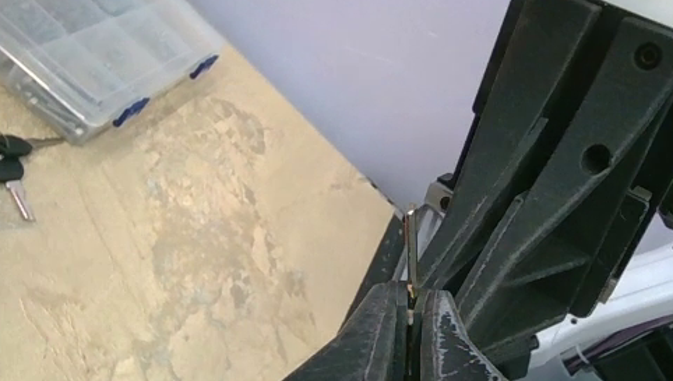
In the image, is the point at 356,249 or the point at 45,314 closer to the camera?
the point at 45,314

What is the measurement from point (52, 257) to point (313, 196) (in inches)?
11.04

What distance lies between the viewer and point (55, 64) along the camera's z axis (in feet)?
1.58

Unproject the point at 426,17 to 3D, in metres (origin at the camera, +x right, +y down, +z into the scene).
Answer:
(0.105, -0.198, 0.684)

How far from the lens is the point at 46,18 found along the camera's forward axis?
0.50m

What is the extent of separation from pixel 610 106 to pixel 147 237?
408 millimetres

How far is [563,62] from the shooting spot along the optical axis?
0.16 m

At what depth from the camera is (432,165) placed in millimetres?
771

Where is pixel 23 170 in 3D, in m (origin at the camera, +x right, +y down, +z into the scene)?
(-0.212, -0.013, 0.458)

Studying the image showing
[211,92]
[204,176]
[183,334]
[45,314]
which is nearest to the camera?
[45,314]

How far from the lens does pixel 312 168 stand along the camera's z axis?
69.3 cm

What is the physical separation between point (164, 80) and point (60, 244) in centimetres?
17.4

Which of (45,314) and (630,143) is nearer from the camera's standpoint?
(630,143)

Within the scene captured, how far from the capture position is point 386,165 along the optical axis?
791mm

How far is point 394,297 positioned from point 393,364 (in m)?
0.03

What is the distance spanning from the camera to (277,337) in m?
0.52

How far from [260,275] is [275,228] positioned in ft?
0.20

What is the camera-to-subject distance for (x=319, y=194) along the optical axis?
2.206 ft

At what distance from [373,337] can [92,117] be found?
428 mm

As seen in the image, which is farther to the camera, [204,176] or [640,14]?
[204,176]

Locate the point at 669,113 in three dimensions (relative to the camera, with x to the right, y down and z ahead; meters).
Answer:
(0.108, -0.025, 0.180)

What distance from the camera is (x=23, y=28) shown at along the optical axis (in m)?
0.48

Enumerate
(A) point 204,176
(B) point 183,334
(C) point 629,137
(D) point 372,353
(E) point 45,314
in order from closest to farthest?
(D) point 372,353 → (C) point 629,137 → (E) point 45,314 → (B) point 183,334 → (A) point 204,176
